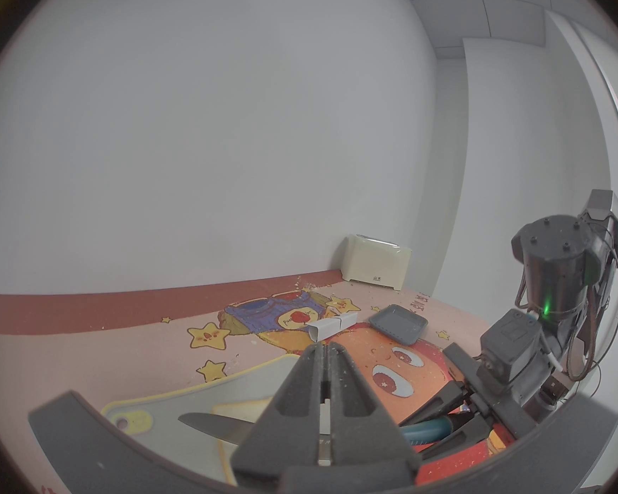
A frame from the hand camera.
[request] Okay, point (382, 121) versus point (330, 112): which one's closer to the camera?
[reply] Should be point (330, 112).
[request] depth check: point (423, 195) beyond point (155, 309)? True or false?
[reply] true
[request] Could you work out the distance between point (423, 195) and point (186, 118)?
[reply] approx 148.5 cm
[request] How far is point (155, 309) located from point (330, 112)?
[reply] Best guess: 64.0 cm.
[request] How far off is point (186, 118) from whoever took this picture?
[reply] Roughly 26.3 cm from the viewpoint.
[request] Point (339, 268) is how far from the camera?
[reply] Depth: 73.7 cm.
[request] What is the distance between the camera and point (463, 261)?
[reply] I'd estimate 100.6 cm.
